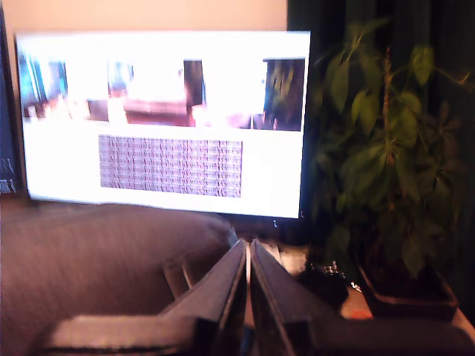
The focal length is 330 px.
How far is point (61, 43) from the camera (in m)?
0.602
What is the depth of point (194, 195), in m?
0.619
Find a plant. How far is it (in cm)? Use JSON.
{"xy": [388, 168], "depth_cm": 50.6}
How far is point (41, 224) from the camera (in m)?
0.309
